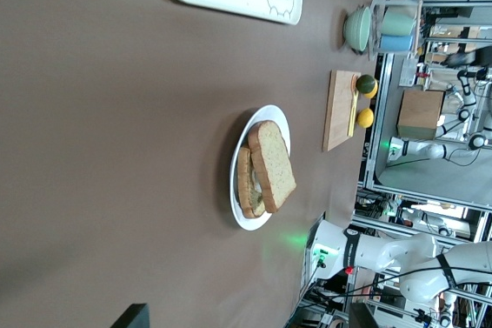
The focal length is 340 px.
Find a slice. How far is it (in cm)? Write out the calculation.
Location: (269, 152)
Endpoints: (260, 121), (282, 204)
Apparent size = √((282 - 260)² + (204 - 121)²) = 86 px
True size ≈ 14.0 cm
Depth = focal length · true size / apparent size = 340 · 14.0 / 86 = 55.3 cm
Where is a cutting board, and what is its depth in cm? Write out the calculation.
Location: (339, 103)
Endpoints: (337, 145), (346, 72)
Apparent size = √((346 - 337)² + (145 - 72)²) = 74 px
True size ≈ 23.5 cm
Depth = focal length · true size / apparent size = 340 · 23.5 / 74 = 108.0 cm
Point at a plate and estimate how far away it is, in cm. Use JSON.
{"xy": [271, 112], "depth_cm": 58.9}
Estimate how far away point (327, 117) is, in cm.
100.9
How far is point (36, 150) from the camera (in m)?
0.273
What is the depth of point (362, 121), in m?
1.364
